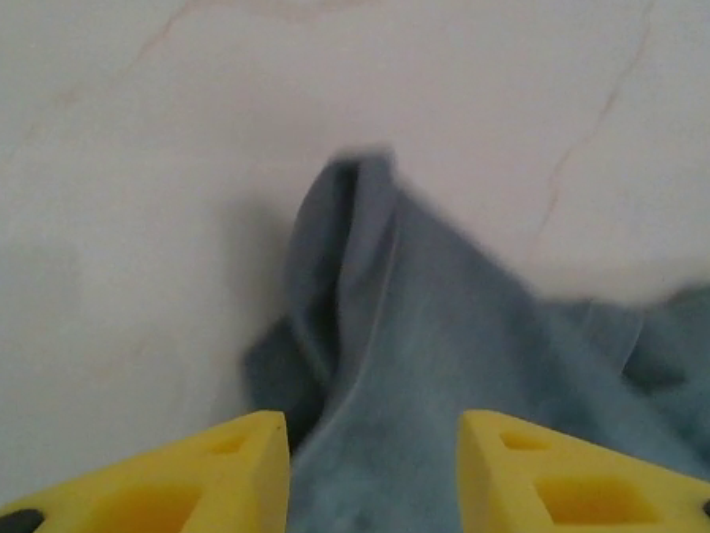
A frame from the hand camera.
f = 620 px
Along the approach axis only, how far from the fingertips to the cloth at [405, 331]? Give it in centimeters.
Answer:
6.9
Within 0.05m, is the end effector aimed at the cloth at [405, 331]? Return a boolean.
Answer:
true
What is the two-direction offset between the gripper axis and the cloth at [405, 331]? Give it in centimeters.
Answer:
1.0 right, 3.1 down
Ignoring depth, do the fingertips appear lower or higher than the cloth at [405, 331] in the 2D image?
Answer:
lower
